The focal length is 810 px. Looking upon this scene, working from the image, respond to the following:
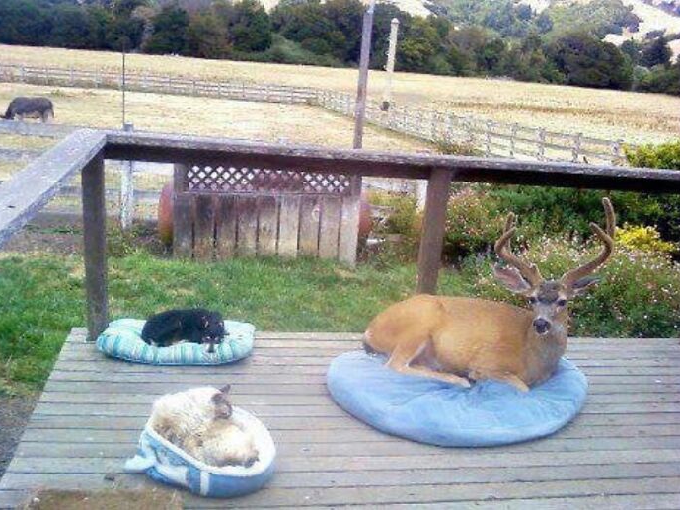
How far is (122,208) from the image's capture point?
9541mm

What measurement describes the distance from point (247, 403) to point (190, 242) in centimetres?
546

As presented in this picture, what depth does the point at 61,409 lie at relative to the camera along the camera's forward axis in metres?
3.31

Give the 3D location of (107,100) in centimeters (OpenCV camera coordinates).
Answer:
(-897, -597, 3110)

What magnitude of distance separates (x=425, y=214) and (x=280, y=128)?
22949 millimetres

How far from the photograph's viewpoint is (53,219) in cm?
981

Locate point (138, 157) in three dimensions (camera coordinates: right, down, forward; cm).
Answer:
(-100, -49, 401)

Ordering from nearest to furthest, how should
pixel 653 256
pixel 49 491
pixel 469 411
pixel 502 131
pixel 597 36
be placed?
pixel 49 491 < pixel 469 411 < pixel 653 256 < pixel 502 131 < pixel 597 36

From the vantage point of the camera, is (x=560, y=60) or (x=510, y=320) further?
(x=560, y=60)

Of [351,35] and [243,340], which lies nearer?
[243,340]

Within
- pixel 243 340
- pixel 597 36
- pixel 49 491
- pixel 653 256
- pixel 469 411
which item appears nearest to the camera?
pixel 49 491

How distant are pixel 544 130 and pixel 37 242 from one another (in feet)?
49.0

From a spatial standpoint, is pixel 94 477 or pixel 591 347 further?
pixel 591 347

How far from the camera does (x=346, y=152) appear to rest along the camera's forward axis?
3.95 m

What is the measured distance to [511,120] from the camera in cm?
3154

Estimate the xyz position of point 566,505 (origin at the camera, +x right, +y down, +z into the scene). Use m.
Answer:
(0.81, 0.90, 2.89)

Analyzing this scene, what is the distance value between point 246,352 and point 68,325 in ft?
8.68

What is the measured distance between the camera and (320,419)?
11.1 feet

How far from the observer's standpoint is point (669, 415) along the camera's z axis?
369 centimetres

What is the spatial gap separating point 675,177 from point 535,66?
4264 cm

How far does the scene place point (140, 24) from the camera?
127 ft

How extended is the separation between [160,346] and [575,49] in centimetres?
4347

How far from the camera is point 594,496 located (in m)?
2.97
